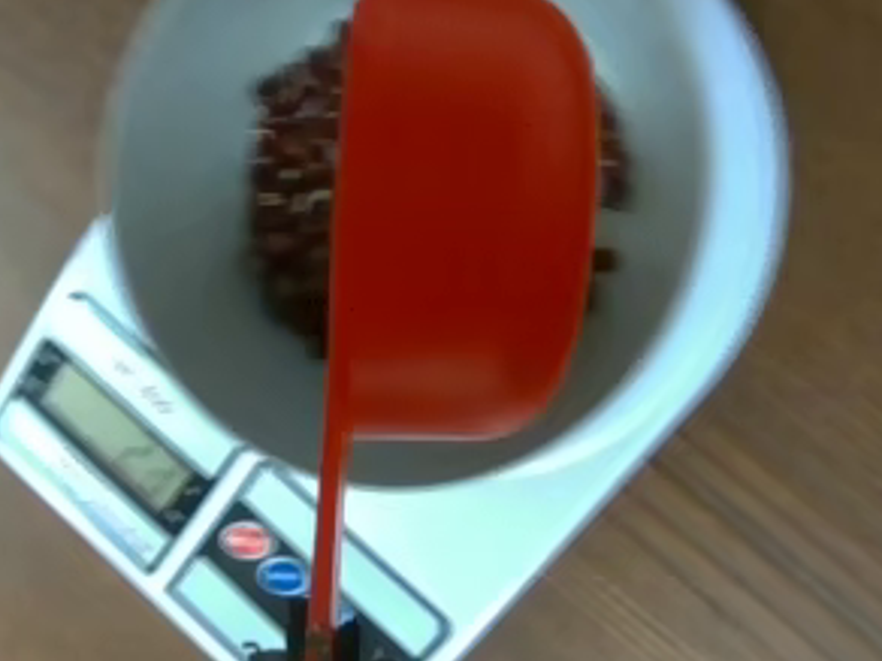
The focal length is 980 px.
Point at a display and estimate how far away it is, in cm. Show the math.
Pixel: (89, 411)
Edge pixels: (52, 380), (174, 493)
Apparent size = √((174 − 52)² + (493 − 380)²) = 166 px
Actual size ≈ 5.0 cm
Depth = focal length × actual size / apparent size = 980 × 5.0 / 166 = 29.5 cm
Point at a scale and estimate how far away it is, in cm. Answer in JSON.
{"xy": [188, 508], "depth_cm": 28.0}
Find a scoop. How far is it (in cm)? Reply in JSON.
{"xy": [469, 110], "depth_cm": 10.0}
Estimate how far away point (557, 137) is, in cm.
10.2
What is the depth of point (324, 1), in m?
0.217
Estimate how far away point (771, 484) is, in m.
0.250
